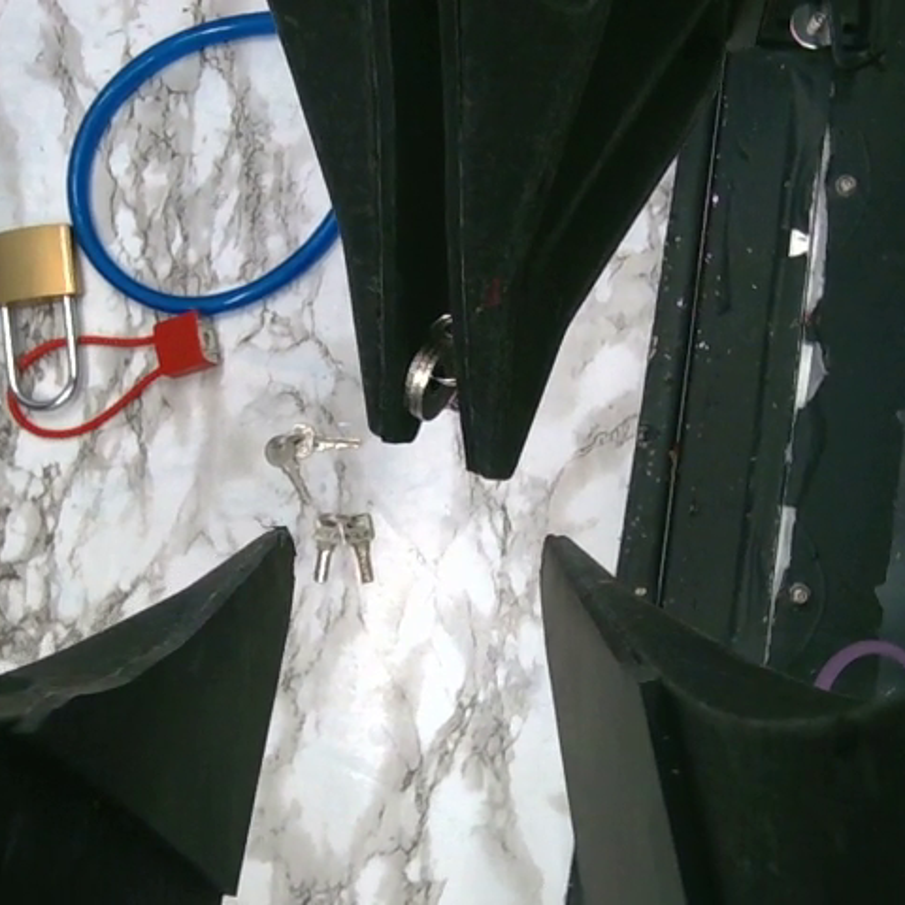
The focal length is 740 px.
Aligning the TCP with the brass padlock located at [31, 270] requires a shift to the left.
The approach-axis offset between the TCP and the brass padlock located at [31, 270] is 11.8 in.
